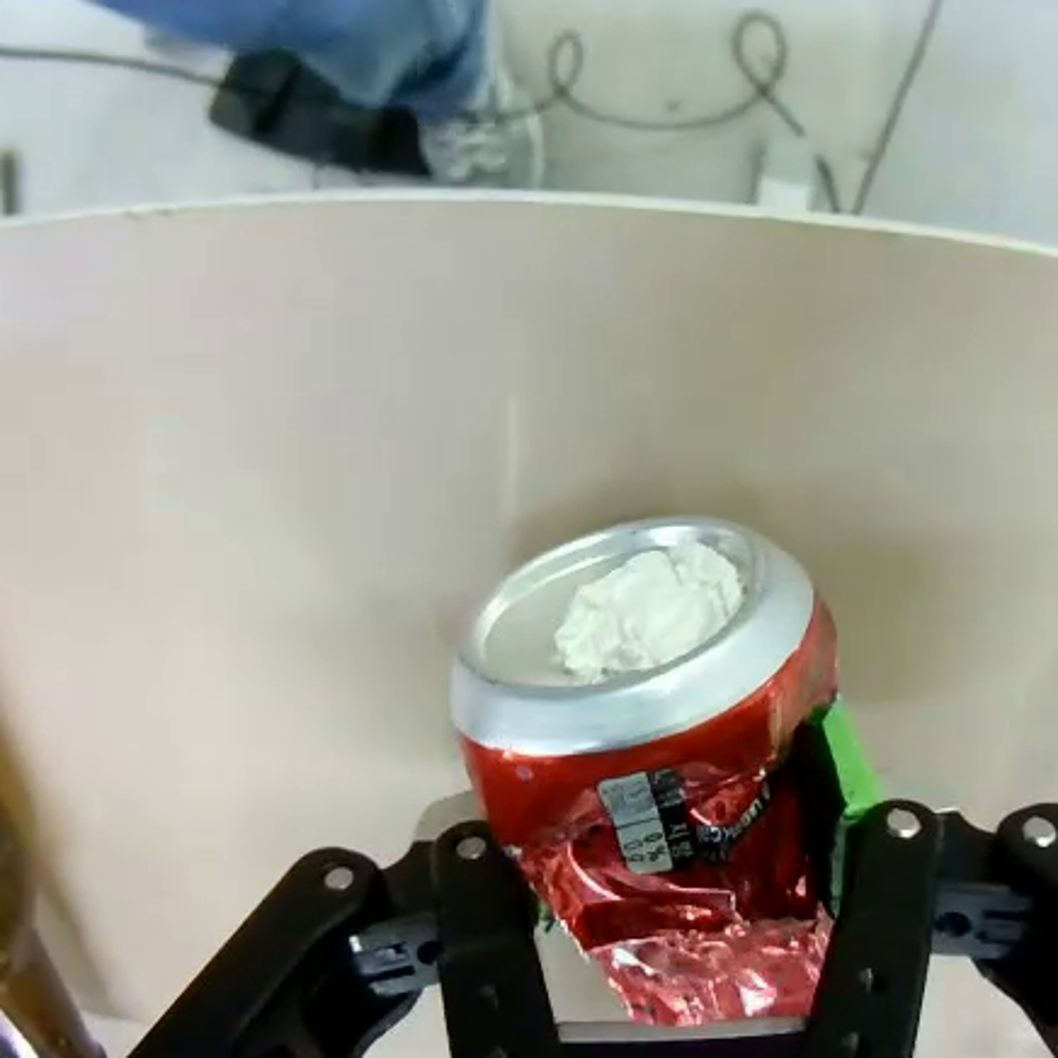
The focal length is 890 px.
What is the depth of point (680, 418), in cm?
13.3
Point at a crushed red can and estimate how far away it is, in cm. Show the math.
Location: (632, 789)
Opposite edges: (469, 771), (775, 771)
Size in the image = 775 - 469 = 306 px
True size: about 4.3 cm
Depth = focal length * true size / size in the image = 890 * 4.3 / 306 = 12.5 cm
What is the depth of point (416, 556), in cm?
13.9
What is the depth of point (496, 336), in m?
0.125
